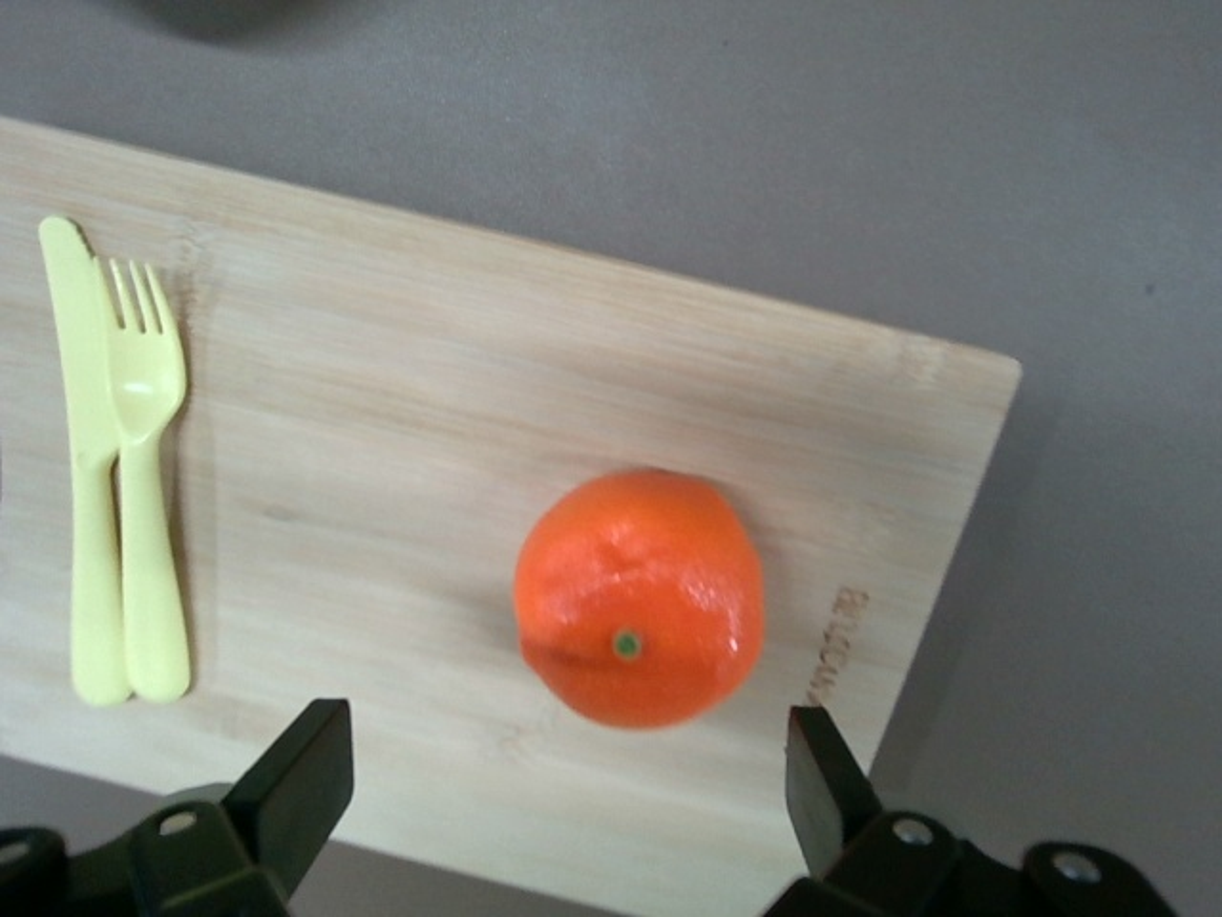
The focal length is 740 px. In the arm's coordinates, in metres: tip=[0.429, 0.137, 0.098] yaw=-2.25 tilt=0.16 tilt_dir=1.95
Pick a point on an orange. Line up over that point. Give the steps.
Orange: pixel (638, 581)
Going straight down, the gripper lands at: (589, 664)
Gap right in the image: about 0.013 m
Gap up in the image: about 0.025 m
Image right, in the arm's axes = (cos(yaw), sin(yaw)) = (cos(-2.25), sin(-2.25)) = (-0.628, -0.778)
Image up, in the arm's axes = (-sin(yaw), cos(yaw)) = (0.778, -0.628)
Move = gap right * image right + gap up * image up = 0.013 * (-0.628, -0.778) + 0.025 * (0.778, -0.628) = (0.011, -0.026) m
Target = tip + move = (0.429, 0.137) + (0.011, -0.026) = (0.440, 0.111) m
Length of the move = sqrt(0.011^2 + (-0.026)^2) = 0.028 m
Lined up before moving (within 0.02 m)? 0.028 >= 0.02, so no
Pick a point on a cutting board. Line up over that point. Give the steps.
Cutting board: pixel (409, 377)
Going straight down, the gripper lands at: (589, 664)
Gap right in the image: about -0.062 m
Gap up in the image: about 0.074 m
Image right, in the arm's axes = (cos(yaw), sin(yaw)) = (cos(-2.25), sin(-2.25)) = (-0.628, -0.778)
Image up, in the arm's axes = (-sin(yaw), cos(yaw)) = (0.778, -0.628)
Move = gap right * image right + gap up * image up = -0.062 * (-0.628, -0.778) + 0.074 * (0.778, -0.628) = (0.097, 0.002) m
Target = tip + move = (0.429, 0.137) + (0.097, 0.002) = (0.526, 0.139) m
Length of the move = sqrt(0.097^2 + 0.002^2) = 0.097 m
Lined up before moving (within 0.02 m)? 0.097 >= 0.02, so no
